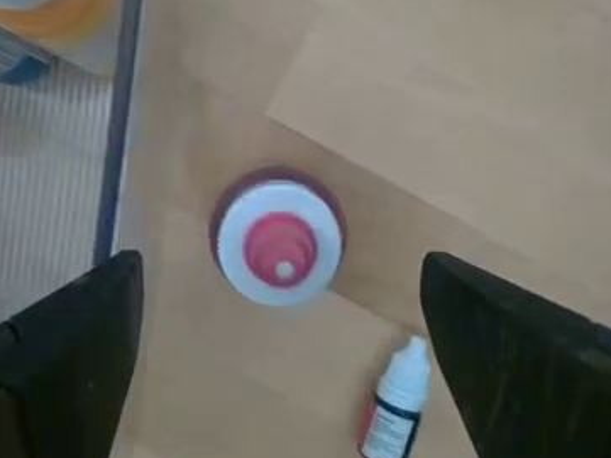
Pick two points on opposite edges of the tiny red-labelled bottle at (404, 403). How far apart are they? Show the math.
Actual span ≈ 1.8 cm
Endpoints: (374, 393), (422, 409)
Apparent span = √((422 - 374)² + (409 - 393)²) = 51 px
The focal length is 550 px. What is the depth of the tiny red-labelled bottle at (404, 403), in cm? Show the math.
Distance = focal length · actual span / apparent span = 550 · 1.8 / 51 = 19.4 cm
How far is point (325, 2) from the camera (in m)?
0.204
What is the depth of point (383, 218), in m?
0.207
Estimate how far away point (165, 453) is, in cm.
21.5
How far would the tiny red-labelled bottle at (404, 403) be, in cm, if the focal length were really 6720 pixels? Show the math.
Distance = focal length · actual span / apparent span = 6720 · 1.8 / 51 = 237.2 cm
